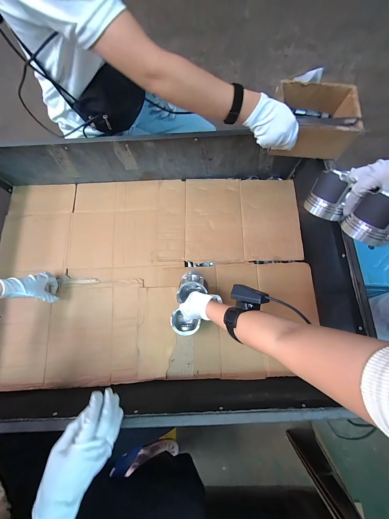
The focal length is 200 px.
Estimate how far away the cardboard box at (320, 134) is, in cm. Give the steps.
Edges: (276, 98), (359, 98)
True size ≈ 22.6 cm
Apparent size = 359 - 276 = 83 px
Depth = focal length * true size / apparent size = 200 * 22.6 / 83 = 54.5 cm
